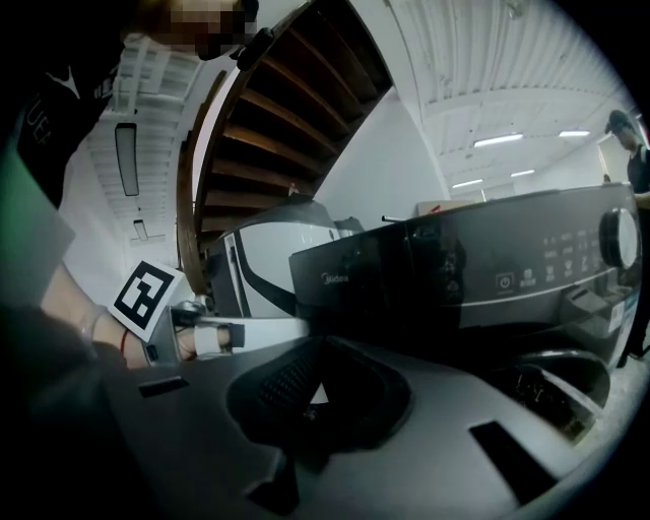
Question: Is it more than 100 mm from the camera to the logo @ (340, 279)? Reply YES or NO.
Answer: YES

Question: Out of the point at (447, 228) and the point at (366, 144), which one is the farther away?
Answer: the point at (366, 144)

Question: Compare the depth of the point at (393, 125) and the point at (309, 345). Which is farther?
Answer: the point at (393, 125)

